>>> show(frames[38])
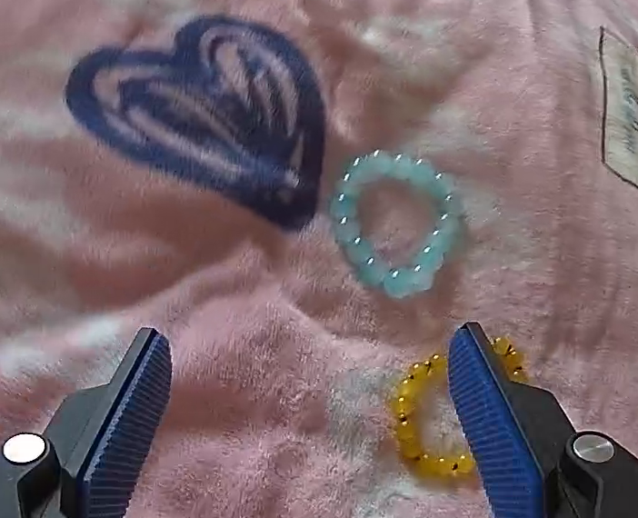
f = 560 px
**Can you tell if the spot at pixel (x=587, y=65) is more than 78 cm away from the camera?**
No.

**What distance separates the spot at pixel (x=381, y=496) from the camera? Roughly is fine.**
19 cm.

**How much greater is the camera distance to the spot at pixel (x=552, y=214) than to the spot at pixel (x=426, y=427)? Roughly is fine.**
6 cm.

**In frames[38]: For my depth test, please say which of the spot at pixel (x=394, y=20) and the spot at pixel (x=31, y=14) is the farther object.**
The spot at pixel (x=394, y=20).

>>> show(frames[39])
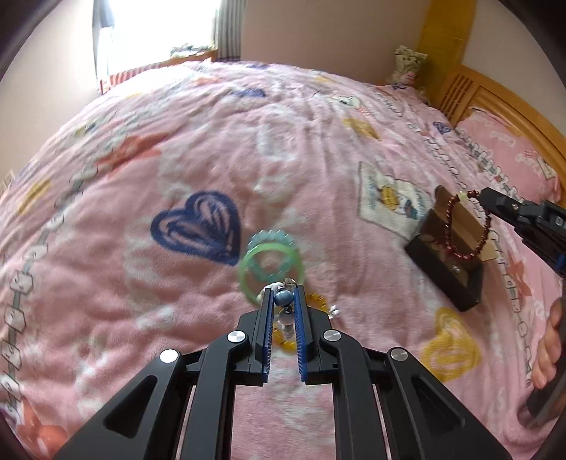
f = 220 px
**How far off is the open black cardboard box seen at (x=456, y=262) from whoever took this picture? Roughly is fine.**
30 cm.

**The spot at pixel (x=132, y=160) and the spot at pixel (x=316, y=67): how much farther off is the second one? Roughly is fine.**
103 cm.

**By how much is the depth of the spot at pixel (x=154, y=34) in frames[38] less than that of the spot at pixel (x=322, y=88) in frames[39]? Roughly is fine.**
50 cm.

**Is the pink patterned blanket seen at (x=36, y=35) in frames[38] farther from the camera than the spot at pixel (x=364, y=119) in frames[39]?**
No.

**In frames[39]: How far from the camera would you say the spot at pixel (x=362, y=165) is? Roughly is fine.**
40 cm.

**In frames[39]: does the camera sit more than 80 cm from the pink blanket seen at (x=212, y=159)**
No.

